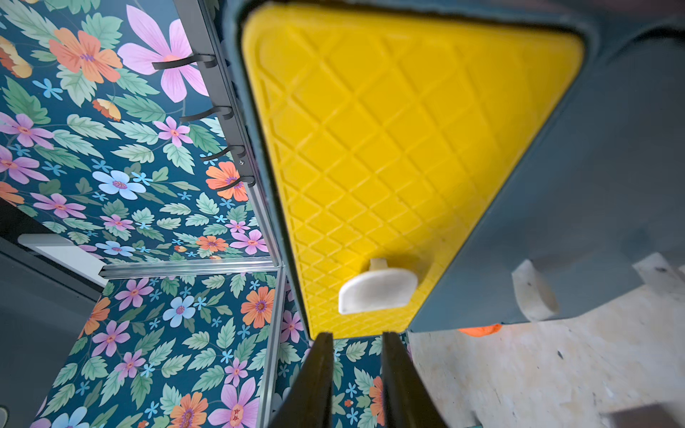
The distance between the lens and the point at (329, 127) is six centimetres.
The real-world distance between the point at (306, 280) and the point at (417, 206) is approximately six centimetres.
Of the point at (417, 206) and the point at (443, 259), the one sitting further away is the point at (443, 259).
